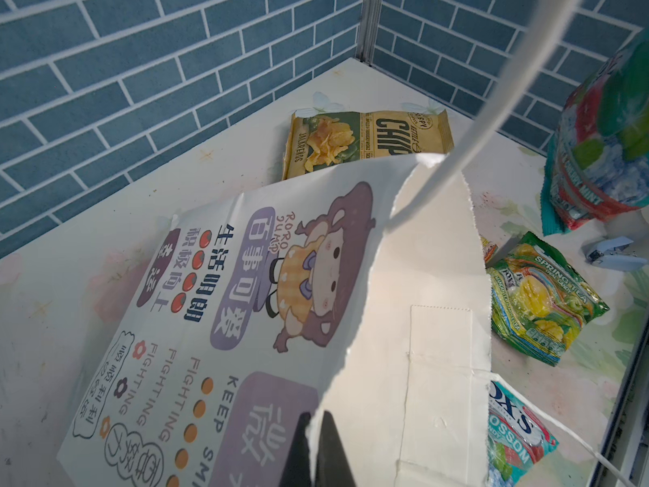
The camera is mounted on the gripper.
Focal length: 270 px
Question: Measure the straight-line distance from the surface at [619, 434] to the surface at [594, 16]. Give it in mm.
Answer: Around 566 mm

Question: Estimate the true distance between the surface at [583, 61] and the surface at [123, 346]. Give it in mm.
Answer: Around 766 mm

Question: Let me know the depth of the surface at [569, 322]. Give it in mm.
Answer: Around 342 mm

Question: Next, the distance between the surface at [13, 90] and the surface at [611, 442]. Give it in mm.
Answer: Around 795 mm

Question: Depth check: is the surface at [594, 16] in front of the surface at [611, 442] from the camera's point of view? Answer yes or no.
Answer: No

